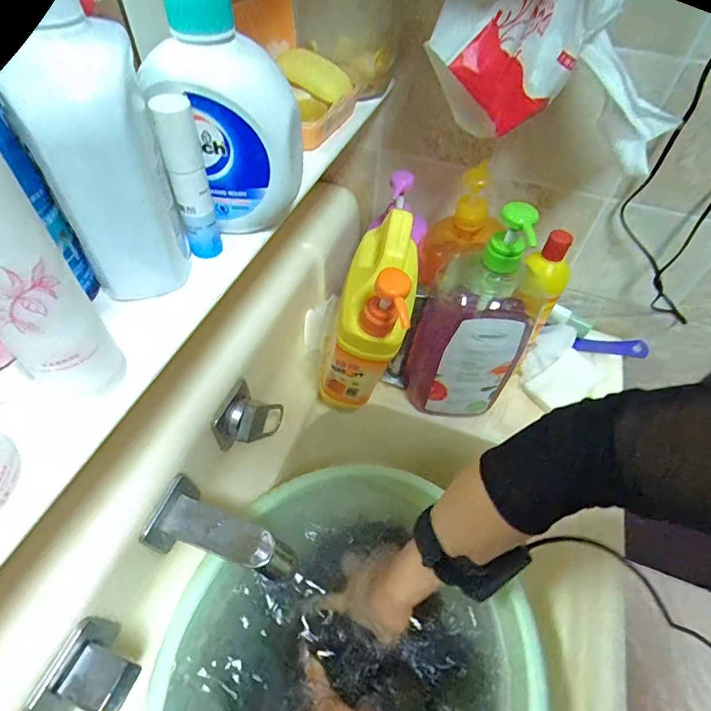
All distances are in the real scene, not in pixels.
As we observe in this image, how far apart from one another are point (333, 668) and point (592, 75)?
22.68 inches

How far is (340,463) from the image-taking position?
601 mm

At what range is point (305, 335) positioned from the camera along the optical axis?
0.598m

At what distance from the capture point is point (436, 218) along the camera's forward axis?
63.6 cm

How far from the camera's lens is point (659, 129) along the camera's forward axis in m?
0.413

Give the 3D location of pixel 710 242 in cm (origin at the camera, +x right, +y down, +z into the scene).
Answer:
(43.6, -13.9, 53.1)

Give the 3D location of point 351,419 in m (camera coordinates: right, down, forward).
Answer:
(-0.006, 0.088, 0.593)

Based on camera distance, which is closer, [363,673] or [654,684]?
[363,673]

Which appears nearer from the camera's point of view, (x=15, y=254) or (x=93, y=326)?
(x=15, y=254)

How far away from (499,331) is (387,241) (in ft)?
0.486

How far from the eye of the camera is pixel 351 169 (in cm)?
61.3

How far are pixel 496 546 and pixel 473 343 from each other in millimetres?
201

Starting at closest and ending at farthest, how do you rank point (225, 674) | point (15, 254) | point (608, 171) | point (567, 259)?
point (15, 254)
point (225, 674)
point (608, 171)
point (567, 259)

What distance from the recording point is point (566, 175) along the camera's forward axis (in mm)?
512

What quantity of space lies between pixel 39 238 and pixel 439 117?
0.469 m

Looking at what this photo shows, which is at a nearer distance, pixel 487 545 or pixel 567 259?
pixel 487 545

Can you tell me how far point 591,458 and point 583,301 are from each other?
43.1 centimetres

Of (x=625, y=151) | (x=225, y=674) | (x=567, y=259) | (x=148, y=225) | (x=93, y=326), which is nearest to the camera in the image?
(x=93, y=326)

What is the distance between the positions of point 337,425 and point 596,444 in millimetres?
353

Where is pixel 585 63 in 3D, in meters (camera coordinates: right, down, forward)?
(0.183, -0.232, 0.344)

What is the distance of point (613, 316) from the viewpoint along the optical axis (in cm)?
65.1

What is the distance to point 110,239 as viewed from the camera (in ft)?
0.776

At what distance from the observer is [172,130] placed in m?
0.236
